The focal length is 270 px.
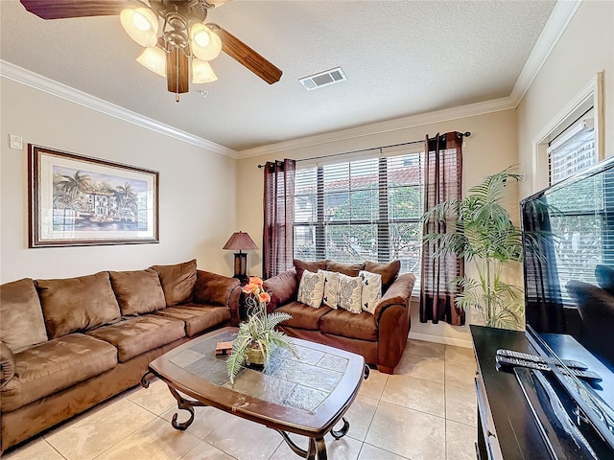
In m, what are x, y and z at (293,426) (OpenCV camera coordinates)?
(-0.06, 0.85, 1.15)

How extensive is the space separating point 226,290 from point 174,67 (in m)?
2.32

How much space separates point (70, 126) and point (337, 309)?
10.8ft

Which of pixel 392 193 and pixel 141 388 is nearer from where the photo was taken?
pixel 141 388

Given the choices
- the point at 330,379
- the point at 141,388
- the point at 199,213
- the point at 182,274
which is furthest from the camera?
the point at 199,213

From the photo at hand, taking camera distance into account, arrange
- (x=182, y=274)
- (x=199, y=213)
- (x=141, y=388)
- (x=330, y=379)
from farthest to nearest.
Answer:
(x=199, y=213), (x=182, y=274), (x=141, y=388), (x=330, y=379)

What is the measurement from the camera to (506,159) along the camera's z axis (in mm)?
2852

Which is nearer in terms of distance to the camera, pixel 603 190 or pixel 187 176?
pixel 603 190

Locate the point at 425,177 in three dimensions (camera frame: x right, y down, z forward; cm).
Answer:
(138, -61, 309)

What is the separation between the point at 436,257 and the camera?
2971 millimetres

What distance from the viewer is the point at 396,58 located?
7.02 feet

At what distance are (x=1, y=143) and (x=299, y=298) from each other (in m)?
3.06

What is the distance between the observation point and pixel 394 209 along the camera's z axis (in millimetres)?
3395

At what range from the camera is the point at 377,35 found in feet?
6.21

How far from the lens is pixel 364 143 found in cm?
359

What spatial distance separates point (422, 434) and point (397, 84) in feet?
9.22

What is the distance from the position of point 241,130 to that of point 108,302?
252 cm

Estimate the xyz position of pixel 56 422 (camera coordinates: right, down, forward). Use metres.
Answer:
(-1.65, 1.26, 1.75)

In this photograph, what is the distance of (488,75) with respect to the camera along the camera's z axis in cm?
238

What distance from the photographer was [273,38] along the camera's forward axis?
191 cm

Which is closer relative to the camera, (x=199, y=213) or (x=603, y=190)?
(x=603, y=190)

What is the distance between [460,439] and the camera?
1.66m

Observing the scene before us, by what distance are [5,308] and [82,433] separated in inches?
41.8
